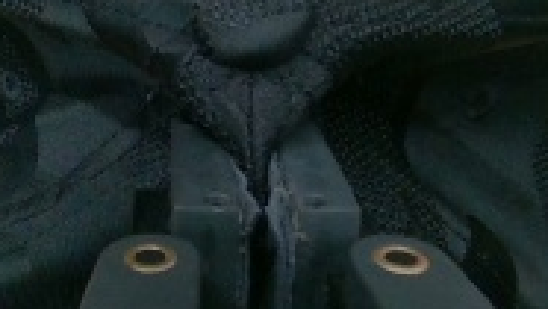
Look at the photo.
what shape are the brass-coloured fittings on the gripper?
They're round rings with a dark hole in the middle.
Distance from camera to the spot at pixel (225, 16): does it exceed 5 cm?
yep
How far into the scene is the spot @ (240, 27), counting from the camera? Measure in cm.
Close to 8.5 cm.
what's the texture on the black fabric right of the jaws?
bumpy, mesh-like weave
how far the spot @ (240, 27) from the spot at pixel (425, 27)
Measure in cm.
The distance is about 2.5 cm.
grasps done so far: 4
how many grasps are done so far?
4 grasps
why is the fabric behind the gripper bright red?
It isn't red, the fabric is dark, close to black.
